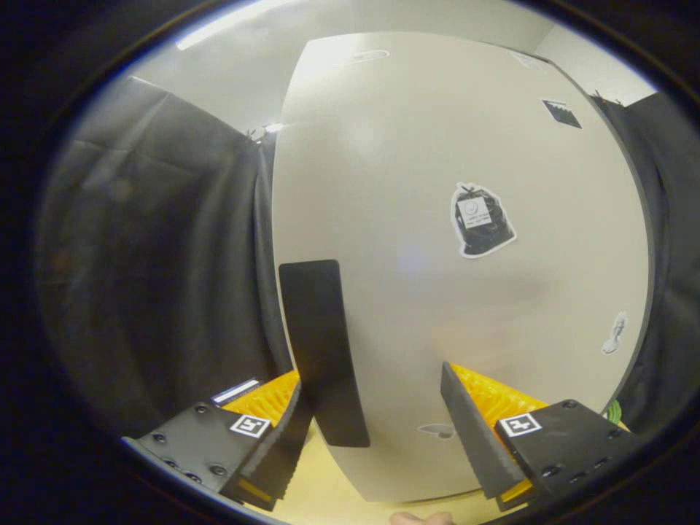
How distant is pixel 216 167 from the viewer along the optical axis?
0.711m

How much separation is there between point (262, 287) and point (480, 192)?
77.3 cm

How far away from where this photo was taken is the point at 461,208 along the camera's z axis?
141 mm

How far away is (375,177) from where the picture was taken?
0.492 feet

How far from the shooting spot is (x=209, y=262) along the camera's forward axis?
0.673 m

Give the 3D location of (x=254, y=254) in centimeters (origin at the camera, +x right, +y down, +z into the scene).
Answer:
(-34.6, -3.7, 81.9)

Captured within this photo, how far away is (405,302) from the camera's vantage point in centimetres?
14.1

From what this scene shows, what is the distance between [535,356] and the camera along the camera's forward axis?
122 millimetres

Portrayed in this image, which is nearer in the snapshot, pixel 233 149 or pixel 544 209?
pixel 544 209

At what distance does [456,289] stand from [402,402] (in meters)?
0.097

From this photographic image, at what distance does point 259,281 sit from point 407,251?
29.26 inches

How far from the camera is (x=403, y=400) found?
136 mm

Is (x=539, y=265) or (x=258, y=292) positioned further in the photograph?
(x=258, y=292)

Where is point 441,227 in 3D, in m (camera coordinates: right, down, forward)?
(0.057, -0.026, 0.142)

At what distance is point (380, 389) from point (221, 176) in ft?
2.985

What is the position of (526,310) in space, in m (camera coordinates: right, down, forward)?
(0.119, 0.037, 0.128)

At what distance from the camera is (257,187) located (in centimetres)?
87.9

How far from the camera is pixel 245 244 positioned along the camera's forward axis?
0.808 meters

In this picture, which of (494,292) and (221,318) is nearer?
(494,292)

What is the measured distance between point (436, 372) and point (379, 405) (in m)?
0.048

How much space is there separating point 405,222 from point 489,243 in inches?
2.28
